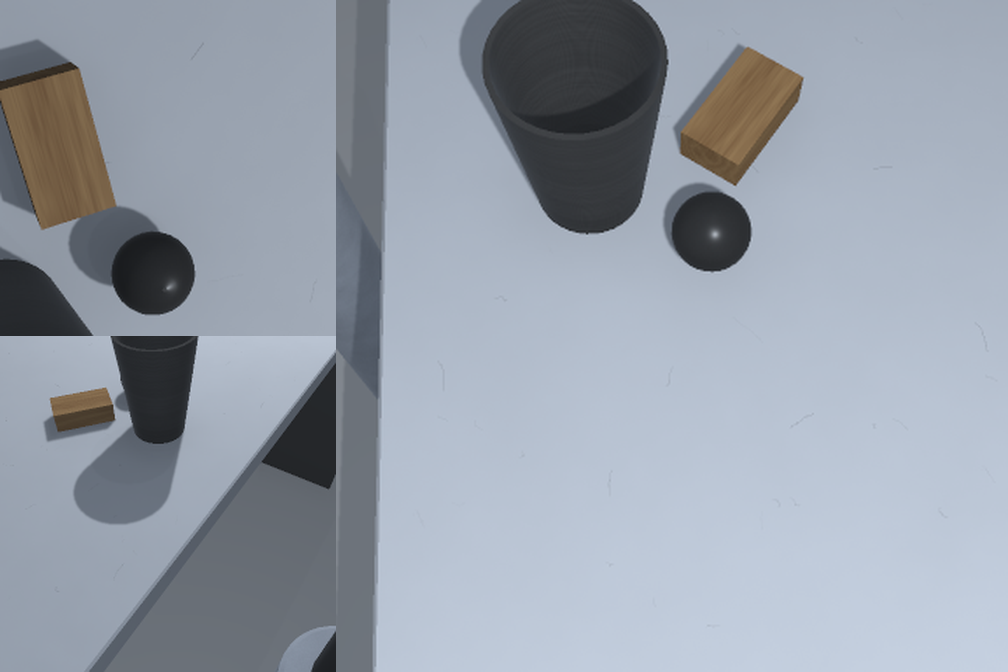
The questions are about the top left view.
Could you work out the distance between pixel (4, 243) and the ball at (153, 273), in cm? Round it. Around 7 cm.
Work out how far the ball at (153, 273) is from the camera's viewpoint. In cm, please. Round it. The depth is 34 cm.
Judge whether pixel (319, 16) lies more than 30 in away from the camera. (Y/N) N
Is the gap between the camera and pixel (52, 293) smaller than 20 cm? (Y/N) N
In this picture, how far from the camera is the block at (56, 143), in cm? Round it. It's 33 cm away.
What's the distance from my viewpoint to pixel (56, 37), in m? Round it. 0.34 m, roughly.
